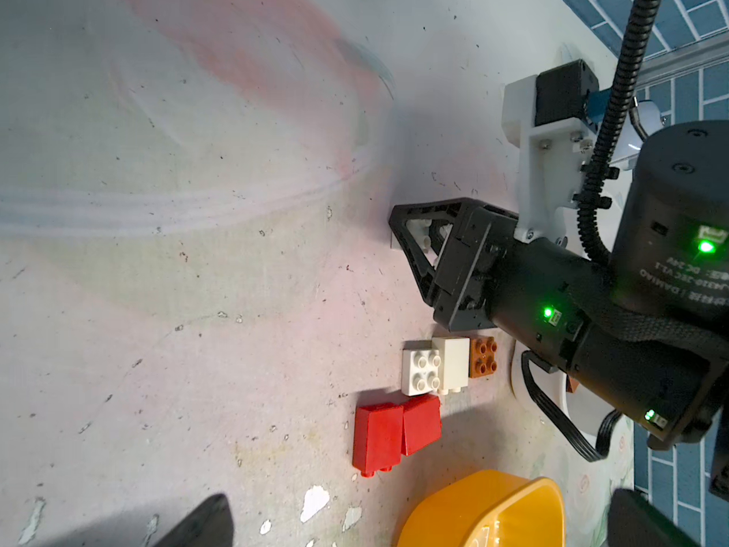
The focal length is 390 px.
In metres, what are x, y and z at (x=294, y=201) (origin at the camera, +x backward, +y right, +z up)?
(-0.251, -0.041, 0.041)

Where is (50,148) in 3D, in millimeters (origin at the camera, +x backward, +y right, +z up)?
(-188, -130, 50)

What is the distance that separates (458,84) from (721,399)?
30.6 centimetres

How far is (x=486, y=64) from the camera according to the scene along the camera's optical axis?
1.224 feet

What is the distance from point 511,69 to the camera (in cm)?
40.0

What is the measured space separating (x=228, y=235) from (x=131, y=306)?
0.181ft

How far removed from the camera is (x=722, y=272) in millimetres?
94

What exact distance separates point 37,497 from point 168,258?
106 millimetres

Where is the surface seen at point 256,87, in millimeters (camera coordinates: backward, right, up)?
(-239, -60, 100)

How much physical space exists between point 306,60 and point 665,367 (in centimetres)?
25.1

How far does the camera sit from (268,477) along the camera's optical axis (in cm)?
23.8

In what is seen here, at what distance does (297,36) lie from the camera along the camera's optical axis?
0.835ft

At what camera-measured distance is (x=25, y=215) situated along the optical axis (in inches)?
7.19

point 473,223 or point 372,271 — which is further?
point 372,271

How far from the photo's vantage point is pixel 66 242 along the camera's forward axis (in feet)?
0.623

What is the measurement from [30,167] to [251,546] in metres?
0.206

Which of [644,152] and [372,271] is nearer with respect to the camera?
[644,152]

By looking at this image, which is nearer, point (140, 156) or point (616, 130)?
point (616, 130)

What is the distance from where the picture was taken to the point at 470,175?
35.4 cm

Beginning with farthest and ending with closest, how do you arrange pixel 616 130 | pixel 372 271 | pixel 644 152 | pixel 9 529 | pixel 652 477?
1. pixel 652 477
2. pixel 372 271
3. pixel 9 529
4. pixel 616 130
5. pixel 644 152

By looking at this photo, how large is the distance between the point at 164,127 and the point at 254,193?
51mm

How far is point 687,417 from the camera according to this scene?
123 mm

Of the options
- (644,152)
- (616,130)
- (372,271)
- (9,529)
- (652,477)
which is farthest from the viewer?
(652,477)
